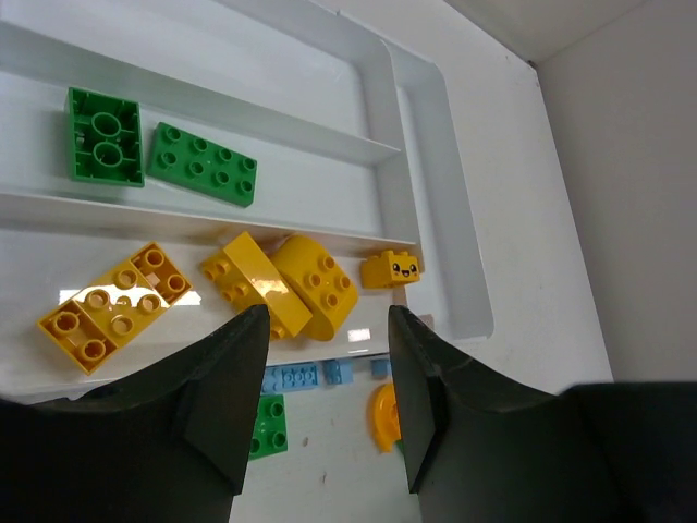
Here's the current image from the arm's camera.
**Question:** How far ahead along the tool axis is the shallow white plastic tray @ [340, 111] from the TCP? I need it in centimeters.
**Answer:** 24.7

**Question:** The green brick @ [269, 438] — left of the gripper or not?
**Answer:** yes

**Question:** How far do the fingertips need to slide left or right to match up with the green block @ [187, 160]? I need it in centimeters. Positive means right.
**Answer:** -8.9

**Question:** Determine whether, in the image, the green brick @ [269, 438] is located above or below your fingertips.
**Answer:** below

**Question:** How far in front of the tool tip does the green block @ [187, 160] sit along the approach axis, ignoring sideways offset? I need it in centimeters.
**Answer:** 12.3

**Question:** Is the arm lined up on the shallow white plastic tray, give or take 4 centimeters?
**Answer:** no

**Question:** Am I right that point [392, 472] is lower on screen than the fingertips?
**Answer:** yes

